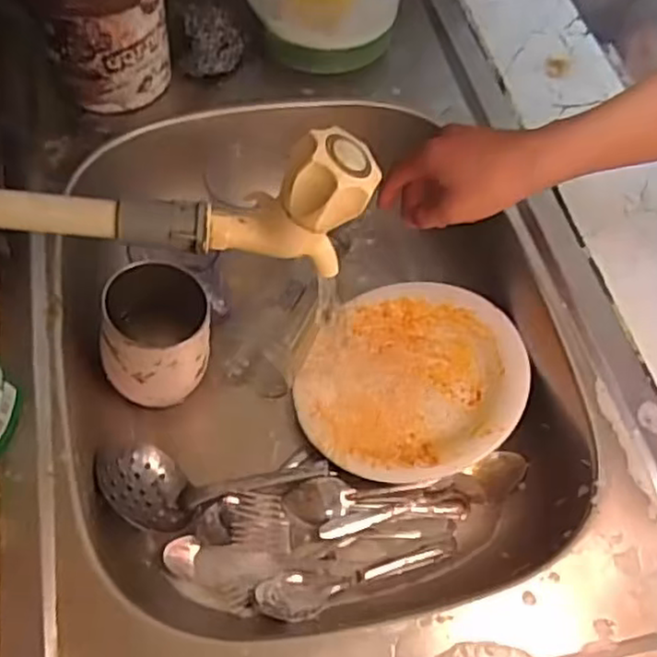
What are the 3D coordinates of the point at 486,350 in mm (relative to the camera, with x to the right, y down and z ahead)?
(135, 20, 591)

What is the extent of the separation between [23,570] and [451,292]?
16.40 inches

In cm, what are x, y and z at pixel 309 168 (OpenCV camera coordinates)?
(-1.1, -8.5, 37.2)

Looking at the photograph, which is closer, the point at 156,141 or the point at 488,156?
the point at 488,156

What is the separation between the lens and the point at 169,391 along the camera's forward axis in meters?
0.554

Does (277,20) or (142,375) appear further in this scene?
(277,20)

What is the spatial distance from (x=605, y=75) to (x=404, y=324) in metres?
0.323

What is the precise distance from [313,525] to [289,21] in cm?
45.4

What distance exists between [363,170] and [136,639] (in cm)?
30.3

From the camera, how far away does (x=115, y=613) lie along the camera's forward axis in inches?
15.48

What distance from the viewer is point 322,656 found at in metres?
0.392

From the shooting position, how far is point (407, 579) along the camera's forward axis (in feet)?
1.692

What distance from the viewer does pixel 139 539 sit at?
0.510 metres

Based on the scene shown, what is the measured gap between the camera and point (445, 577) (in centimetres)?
51.5

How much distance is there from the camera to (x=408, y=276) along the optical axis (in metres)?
0.679

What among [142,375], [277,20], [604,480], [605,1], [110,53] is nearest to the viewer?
[604,480]

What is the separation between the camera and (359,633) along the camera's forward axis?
0.403 metres

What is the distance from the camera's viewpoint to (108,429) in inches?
21.03

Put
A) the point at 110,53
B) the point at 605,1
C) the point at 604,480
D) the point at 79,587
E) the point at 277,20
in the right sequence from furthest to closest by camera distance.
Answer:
1. the point at 605,1
2. the point at 277,20
3. the point at 110,53
4. the point at 604,480
5. the point at 79,587

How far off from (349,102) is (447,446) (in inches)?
13.54

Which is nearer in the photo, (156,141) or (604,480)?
(604,480)

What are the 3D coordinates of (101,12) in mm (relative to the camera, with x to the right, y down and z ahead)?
(-179, -247, 550)

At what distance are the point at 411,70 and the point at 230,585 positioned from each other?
0.514 metres
